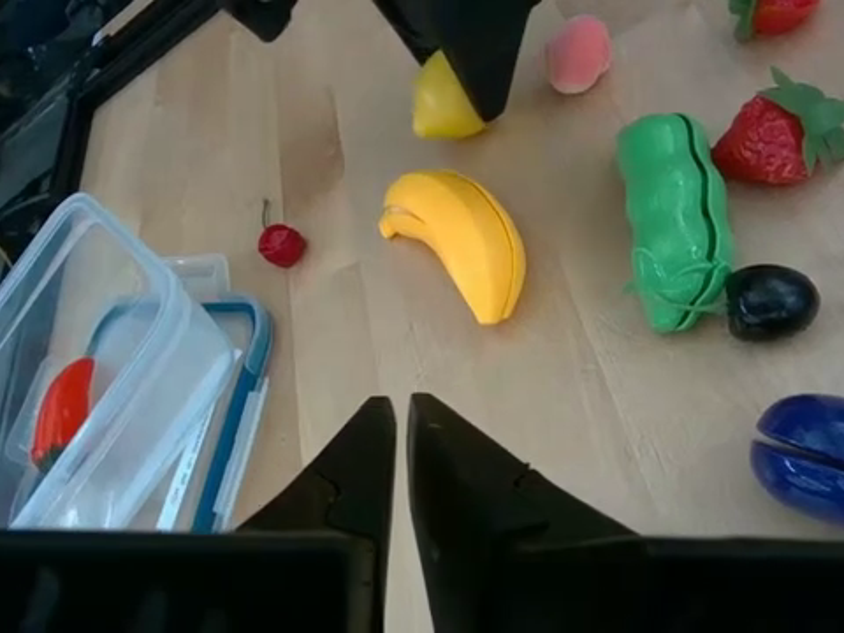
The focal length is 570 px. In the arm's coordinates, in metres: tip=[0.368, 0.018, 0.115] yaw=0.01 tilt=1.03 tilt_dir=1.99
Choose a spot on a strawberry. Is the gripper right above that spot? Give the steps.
Strawberry: at (776, 141)
Going straight down, the gripper lands at: (571, 532)
Offset right in the image ≈ 0.097 m
Offset up in the image ≈ 0.110 m
Image right, in the arm's axes = (cos(yaw), sin(yaw)) = (cos(0.01), sin(0.01)) = (1.000, 0.010)
Image up, in the arm's axes = (-sin(yaw), cos(yaw)) = (-0.010, 1.000)
Move = offset right × image right + offset up × image up = 0.097 × (1.000, 0.010) + 0.110 × (-0.010, 1.000) = (0.096, 0.111) m
Target = tip + move = (0.368, 0.018) + (0.096, 0.111) = (0.464, 0.129) m
Length of the move = √(0.096² + 0.111²) = 0.147 m
Lined up (within 0.02 m)? 0.147 ≥ 0.02, so no
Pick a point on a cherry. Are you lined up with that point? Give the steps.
Cherry: at (283, 243)
Going straight down, the gripper lands at: (571, 532)
Offset right in the image ≈ -0.121 m
Offset up in the image ≈ 0.166 m
Image right, in the arm's axes = (cos(yaw), sin(yaw)) = (cos(0.01), sin(0.01)) = (1.000, 0.010)
Image up, in the arm's axes = (-sin(yaw), cos(yaw)) = (-0.010, 1.000)
Move = offset right × image right + offset up × image up = -0.121 × (1.000, 0.010) + 0.166 × (-0.010, 1.000) = (-0.123, 0.165) m
Target = tip + move = (0.368, 0.018) + (-0.123, 0.165) = (0.245, 0.183) m
Length of the move = √((-0.123)² + 0.165²) = 0.206 m
Lined up (within 0.02 m)? 0.206 ≥ 0.02, so no
